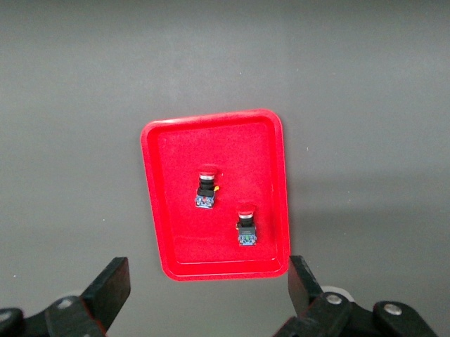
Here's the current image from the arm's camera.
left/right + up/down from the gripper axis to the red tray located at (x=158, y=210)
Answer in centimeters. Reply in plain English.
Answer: To center the red tray located at (x=158, y=210) on the tool axis, the gripper moves 12.8 cm to the left and 5.0 cm down.
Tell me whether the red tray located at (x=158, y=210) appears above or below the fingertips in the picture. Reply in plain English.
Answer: The red tray located at (x=158, y=210) appears above the fingertips in the picture.
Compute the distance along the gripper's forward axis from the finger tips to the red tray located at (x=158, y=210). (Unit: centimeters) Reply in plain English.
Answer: The along-axis distance from the fingertips to the red tray located at (x=158, y=210) works out to 37.9 cm.
